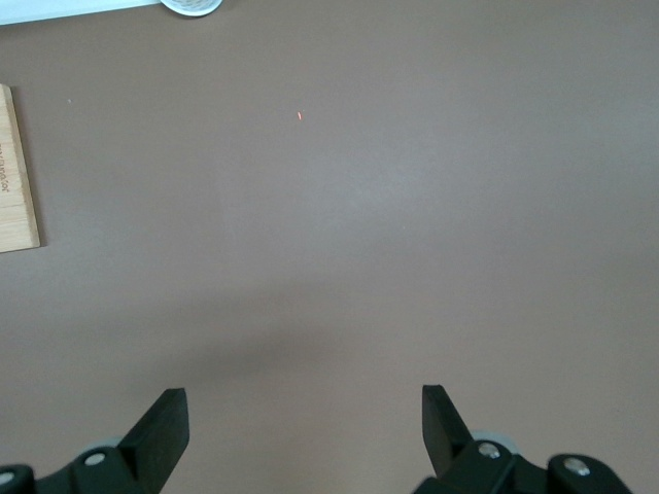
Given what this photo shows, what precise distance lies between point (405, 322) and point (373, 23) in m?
0.454

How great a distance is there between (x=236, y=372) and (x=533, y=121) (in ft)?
1.953

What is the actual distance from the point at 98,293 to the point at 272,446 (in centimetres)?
35.4

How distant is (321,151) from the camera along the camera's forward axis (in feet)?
1.962

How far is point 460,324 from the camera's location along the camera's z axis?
2.024ft

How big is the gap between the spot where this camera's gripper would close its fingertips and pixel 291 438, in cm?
51.4

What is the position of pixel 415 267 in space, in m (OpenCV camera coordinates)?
(0.128, 0.028, 0.611)

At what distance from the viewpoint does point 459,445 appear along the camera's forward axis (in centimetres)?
11.3

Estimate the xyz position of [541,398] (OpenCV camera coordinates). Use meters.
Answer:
(0.331, 0.238, 0.626)

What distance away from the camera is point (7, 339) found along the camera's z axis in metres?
0.596

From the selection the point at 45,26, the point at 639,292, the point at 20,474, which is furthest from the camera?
the point at 639,292

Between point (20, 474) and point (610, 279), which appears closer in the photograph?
point (20, 474)

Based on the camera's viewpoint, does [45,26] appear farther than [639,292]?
No

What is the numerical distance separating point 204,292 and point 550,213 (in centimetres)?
54.5

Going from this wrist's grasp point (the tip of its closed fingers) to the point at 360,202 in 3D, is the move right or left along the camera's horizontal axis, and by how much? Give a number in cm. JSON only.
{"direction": "right", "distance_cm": 5.4}

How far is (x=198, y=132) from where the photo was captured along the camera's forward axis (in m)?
0.591

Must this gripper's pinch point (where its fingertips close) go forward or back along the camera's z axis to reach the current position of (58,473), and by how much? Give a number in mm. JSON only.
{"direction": "back", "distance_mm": 59}

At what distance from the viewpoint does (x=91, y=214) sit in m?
0.592

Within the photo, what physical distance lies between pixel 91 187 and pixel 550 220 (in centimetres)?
70.0

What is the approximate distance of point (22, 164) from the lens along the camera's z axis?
22.78 inches

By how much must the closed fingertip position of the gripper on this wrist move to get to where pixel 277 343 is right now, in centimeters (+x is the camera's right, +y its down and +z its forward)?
(-7.3, 8.5, 44.6)

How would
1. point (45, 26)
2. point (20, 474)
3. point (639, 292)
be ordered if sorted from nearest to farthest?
point (20, 474), point (45, 26), point (639, 292)

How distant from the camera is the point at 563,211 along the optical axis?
61.3 centimetres

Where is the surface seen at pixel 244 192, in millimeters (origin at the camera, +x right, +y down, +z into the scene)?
(-131, -83, 597)

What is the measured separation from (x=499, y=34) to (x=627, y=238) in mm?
373

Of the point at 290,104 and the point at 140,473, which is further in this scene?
the point at 290,104

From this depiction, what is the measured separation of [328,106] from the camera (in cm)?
59.5
